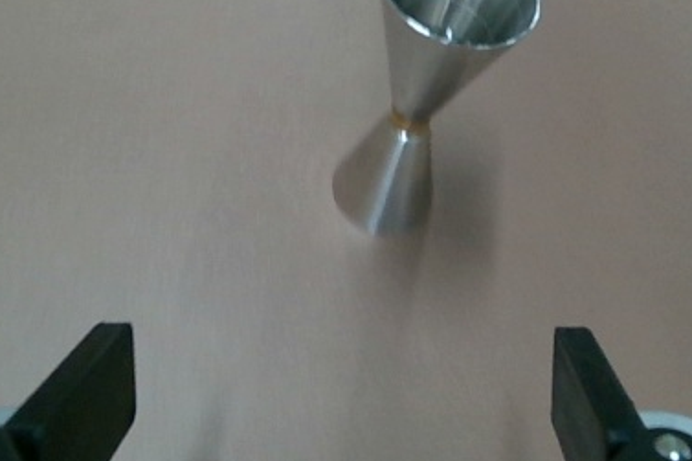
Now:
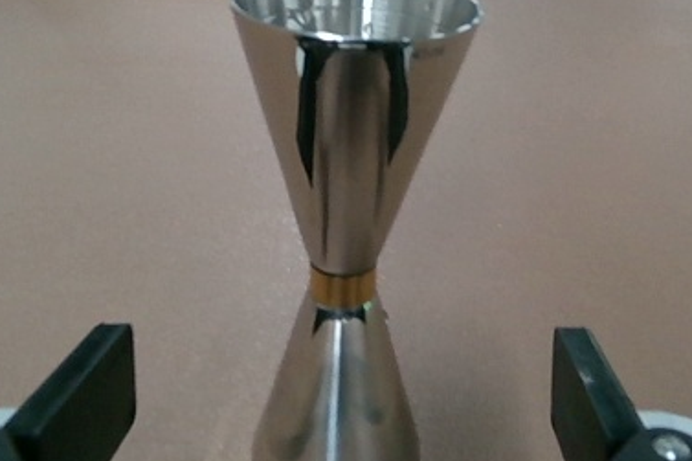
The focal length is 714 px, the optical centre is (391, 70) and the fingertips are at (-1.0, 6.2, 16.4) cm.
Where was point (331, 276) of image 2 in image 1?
[403, 116]
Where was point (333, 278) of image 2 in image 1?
[404, 118]
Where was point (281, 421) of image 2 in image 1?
[355, 169]
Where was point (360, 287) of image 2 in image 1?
[421, 129]
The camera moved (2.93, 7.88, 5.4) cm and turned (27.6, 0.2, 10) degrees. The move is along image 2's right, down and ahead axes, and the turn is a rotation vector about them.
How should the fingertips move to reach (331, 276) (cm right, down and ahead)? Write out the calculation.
In image 1: (403, 116)
Lens distortion: small
Without the rotation = (403, 116) rotated by (-27.6, -0.2, -10) degrees = (445, 498)
Shift in y = 498 − 276 = 222 px
Pixels from centre = 498 − 70 = 428 px
Depth = (focal length × move down − pixels from centre × move ahead) ÷ shift = (714 × 7.88 − 428 × 5.4) ÷ 222 = (5626.32 − 2311.2) ÷ 222 = 3315.12 ÷ 222 = 14.9 cm
Right of the camera = (x − centre x) × depth ÷ focal length = (331 − 391) × 14.9 ÷ 714 = -1.3 cm
Down from the camera = (y − centre y) × depth ÷ focal length = (276 − 70) × 14.9 ÷ 714 = 4.3 cm
From the fingertips = (right, down, depth) − fingertips = (-1.3, 4.3, 14.9) − (-1.0, 6.2, 16.4) = (-0.3, -1.9, -1.5) cm
If I closed now, would that point be between the fingertips? no
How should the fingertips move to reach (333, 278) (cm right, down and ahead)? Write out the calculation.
In image 1: (404, 118)
Lens distortion: small
Without the rotation = (404, 118) rotated by (-27.6, -0.2, -10) degrees = (447, 501)
Shift in y = 501 − 278 = 223 px
Pixels from centre = 501 − 70 = 431 px
Depth = (focal length × move down − pixels from centre × move ahead) ÷ shift = (714 × 7.88 − 431 × 5.4) ÷ 223 = (5626.32 − 2327.4) ÷ 223 = 3298.92 ÷ 223 = 14.8 cm
Right of the camera = (x − centre x) × depth ÷ focal length = (333 − 391) × 14.8 ÷ 714 = -1.2 cm
Down from the camera = (y − centre y) × depth ÷ focal length = (278 − 70) × 14.8 ÷ 714 = 4.3 cm
From the fingertips = (right, down, depth) − fingertips = (-1.2, 4.3, 14.8) − (-1.0, 6.2, 16.4) = (-0.2, -1.9, -1.6) cm
If I closed now, would that point be between the fingertips? no
